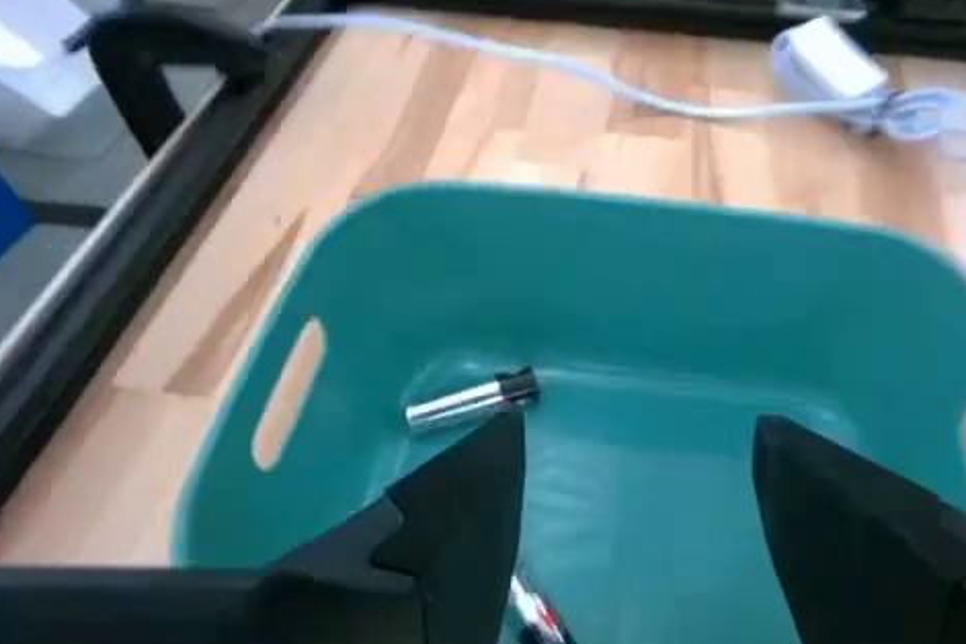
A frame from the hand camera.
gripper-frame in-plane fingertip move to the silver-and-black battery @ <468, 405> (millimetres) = left 52 and down 54
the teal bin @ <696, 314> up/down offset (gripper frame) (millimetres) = down 22
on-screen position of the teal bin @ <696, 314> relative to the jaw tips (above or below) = above
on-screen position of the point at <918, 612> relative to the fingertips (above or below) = below
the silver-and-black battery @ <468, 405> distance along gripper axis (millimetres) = 123
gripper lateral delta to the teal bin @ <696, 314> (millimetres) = right 30
